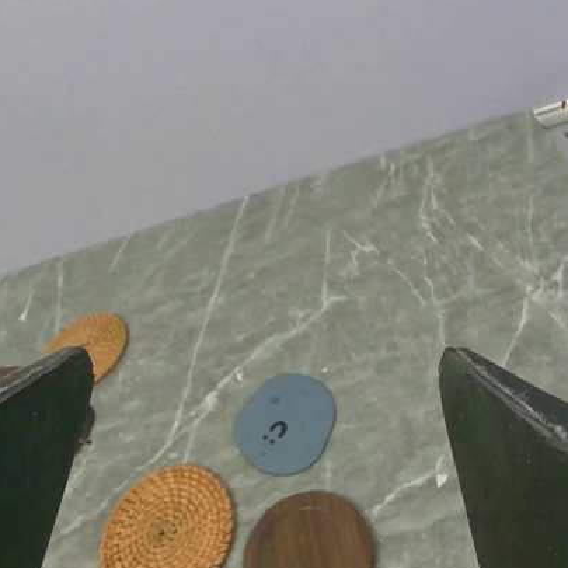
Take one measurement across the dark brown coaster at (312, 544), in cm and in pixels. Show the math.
Real span ≈ 8.9 cm
Edge pixels: (244, 556), (373, 556)
Span in pixels = 373 - 244 = 129 px
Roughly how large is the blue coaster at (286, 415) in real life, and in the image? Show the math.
Real span ≈ 8.5 cm
Edge pixels: (265, 472), (303, 376)
Span in pixels = sqrt((303 - 265)^2 + (472 - 376)^2) = 103 px
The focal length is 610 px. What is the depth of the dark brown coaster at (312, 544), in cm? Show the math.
Depth = focal length * real span / span in pixels = 610 * 8.9 / 129 = 42.1 cm
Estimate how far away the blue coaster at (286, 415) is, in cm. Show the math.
Depth = focal length * real span / span in pixels = 610 * 8.5 / 103 = 50.3 cm
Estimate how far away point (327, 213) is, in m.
0.64
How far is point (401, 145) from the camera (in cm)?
68.2
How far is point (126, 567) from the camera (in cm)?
43.9
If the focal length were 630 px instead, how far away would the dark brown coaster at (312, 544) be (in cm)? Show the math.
Depth = focal length * real span / span in pixels = 630 * 8.9 / 129 = 43.5 cm
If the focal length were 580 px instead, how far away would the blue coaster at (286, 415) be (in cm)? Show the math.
Depth = focal length * real span / span in pixels = 580 * 8.5 / 103 = 47.9 cm
